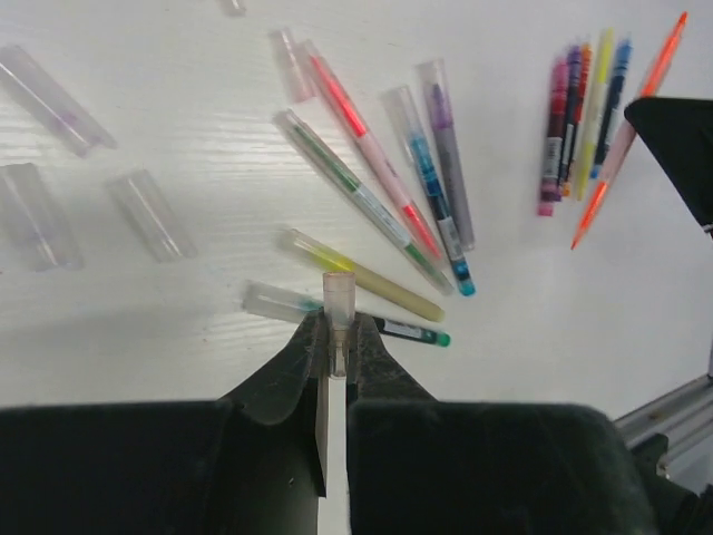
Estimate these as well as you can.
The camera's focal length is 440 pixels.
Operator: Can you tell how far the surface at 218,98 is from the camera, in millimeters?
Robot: Approximately 195 millimeters.
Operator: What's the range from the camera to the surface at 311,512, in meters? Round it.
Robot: Estimated at 0.08 meters.
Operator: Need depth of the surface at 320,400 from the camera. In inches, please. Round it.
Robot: That's 4 inches.
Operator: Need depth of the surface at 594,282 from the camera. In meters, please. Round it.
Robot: I'd say 0.39 meters.
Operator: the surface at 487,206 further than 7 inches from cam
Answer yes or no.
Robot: yes
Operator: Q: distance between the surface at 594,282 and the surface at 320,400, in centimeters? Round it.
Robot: I get 37 centimeters.
